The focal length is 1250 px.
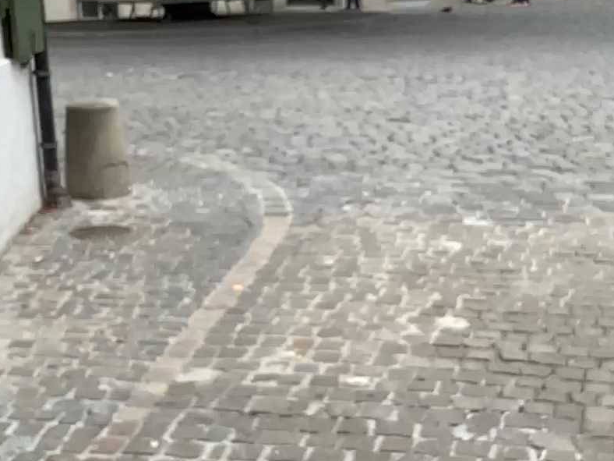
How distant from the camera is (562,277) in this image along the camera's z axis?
4847mm

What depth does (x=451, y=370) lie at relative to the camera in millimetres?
3980

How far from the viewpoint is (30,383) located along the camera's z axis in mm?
3945

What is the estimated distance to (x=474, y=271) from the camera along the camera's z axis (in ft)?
16.2

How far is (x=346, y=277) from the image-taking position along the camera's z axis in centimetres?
494

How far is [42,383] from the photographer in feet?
12.9

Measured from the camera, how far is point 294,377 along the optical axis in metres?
3.96

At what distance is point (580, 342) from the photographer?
4.19 m
